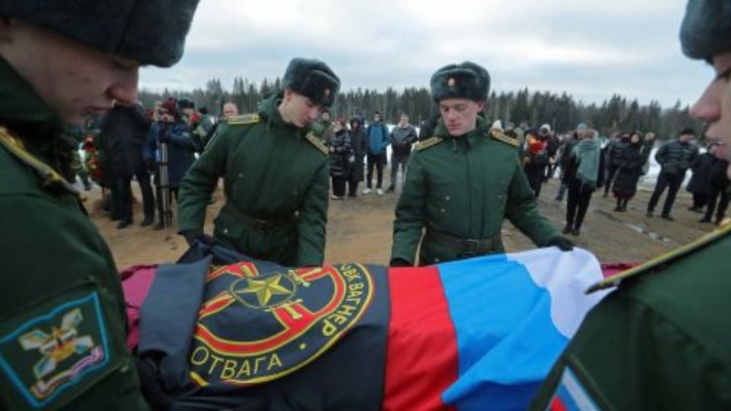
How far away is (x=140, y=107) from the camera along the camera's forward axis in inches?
278

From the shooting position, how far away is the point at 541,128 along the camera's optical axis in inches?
461

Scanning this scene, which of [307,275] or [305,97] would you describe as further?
[305,97]

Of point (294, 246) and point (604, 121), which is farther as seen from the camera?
point (604, 121)

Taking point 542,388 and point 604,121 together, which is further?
point 604,121

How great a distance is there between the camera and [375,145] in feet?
37.7

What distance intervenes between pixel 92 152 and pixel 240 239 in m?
6.73

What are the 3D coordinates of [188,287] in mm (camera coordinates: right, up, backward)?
(-788, -364, -2096)

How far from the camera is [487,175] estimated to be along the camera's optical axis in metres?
2.84

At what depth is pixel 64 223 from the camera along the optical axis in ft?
2.64

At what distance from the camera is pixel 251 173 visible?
2.88 metres

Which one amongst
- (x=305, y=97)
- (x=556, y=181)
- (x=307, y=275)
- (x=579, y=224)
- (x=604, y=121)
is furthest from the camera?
(x=604, y=121)

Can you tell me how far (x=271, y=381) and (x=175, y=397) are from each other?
34 centimetres

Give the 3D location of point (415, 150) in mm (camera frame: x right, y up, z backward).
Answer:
(322, 356, -3055)

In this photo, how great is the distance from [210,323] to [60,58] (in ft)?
4.20

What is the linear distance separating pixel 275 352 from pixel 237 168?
142 centimetres

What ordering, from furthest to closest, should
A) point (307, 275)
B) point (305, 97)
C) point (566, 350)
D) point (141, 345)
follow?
point (305, 97)
point (307, 275)
point (141, 345)
point (566, 350)

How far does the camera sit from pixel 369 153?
1168 centimetres

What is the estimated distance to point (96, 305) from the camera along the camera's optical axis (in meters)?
0.83

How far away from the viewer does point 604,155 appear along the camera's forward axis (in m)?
12.0

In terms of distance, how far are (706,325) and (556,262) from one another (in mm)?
1806

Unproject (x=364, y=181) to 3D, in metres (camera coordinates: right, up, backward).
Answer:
(-0.03, 0.69, -13.47)

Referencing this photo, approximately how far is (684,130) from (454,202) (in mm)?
10334
